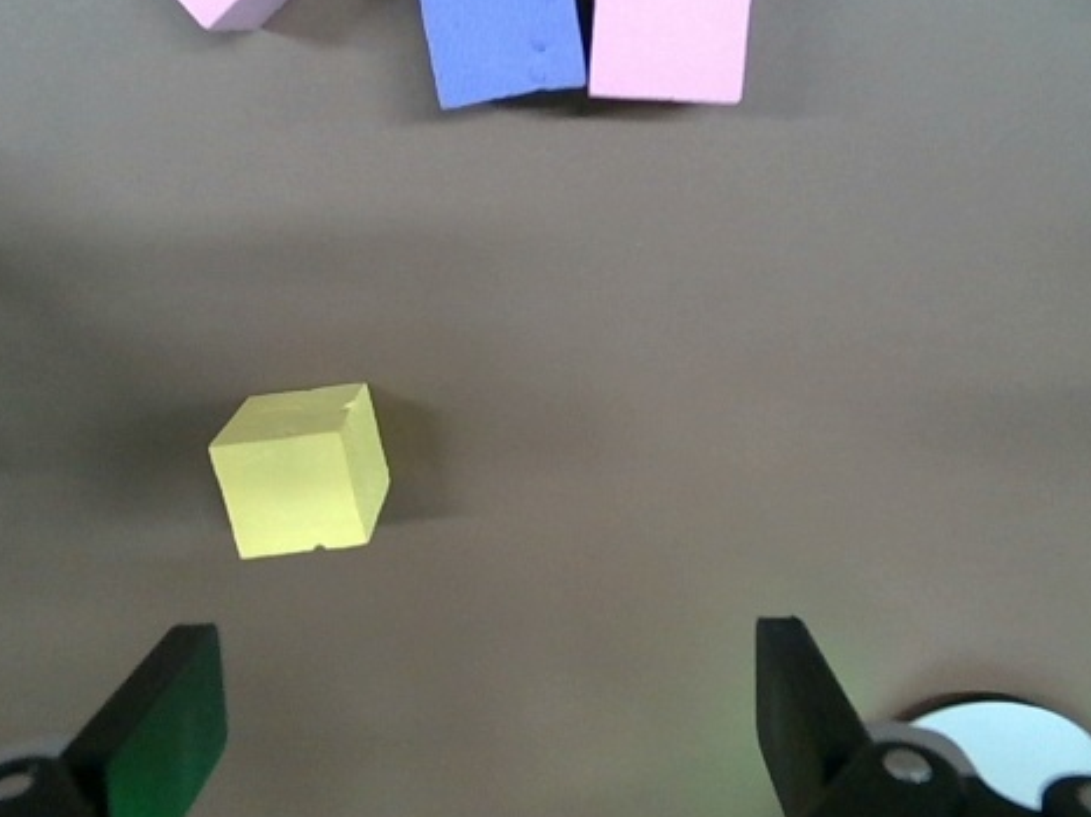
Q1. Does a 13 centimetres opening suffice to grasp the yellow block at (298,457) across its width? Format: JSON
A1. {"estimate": true}

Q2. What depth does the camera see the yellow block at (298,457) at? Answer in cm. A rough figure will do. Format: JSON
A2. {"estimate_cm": 40}

